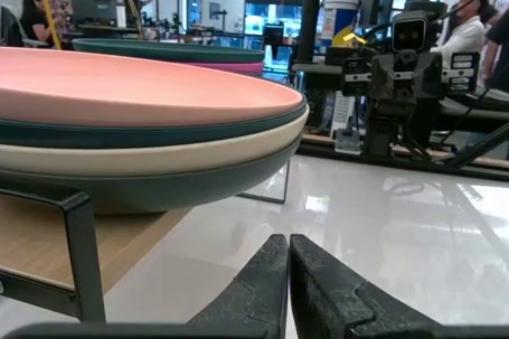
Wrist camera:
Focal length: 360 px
- How far sideways, vertically and forward or back is the dark grey plate at (135, 195) from the tool tip, in m? Round it.
- 0.05 m to the left, then 0.01 m up, then 0.03 m forward
